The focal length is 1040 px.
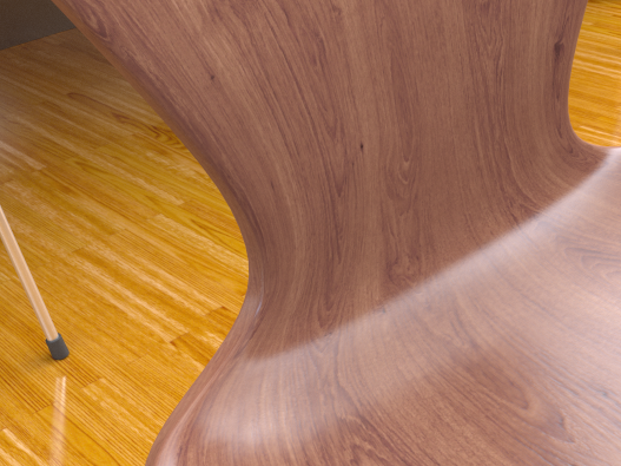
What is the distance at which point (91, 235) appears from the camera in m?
1.26

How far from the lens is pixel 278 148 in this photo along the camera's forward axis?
1.16 feet

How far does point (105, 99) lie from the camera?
1657 mm

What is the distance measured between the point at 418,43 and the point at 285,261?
99 millimetres

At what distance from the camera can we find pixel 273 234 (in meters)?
0.36

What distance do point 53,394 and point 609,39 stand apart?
1.19 metres

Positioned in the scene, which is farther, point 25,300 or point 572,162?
point 25,300

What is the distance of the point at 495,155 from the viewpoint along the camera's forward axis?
0.44 m

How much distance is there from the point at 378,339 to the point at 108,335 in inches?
28.6

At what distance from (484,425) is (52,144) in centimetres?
124

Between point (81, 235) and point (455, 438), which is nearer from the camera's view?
point (455, 438)

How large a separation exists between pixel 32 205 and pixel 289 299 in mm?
1034

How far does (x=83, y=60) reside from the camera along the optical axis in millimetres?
1827

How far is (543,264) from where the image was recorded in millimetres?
442

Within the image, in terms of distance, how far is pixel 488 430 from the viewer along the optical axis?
14.4 inches

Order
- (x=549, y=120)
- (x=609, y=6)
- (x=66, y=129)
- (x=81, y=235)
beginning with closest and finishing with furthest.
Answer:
(x=549, y=120)
(x=81, y=235)
(x=66, y=129)
(x=609, y=6)

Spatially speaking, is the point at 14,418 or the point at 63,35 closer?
the point at 14,418

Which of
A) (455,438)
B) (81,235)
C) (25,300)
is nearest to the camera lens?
(455,438)

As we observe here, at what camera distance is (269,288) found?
0.37 metres

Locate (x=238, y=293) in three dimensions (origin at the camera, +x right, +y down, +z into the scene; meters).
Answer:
(-0.08, 0.07, 1.14)

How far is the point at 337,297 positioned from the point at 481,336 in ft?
0.20

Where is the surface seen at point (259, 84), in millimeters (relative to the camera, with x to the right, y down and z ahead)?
(-17, -49, 344)

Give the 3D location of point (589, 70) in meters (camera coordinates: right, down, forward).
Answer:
(0.44, -0.26, 1.66)
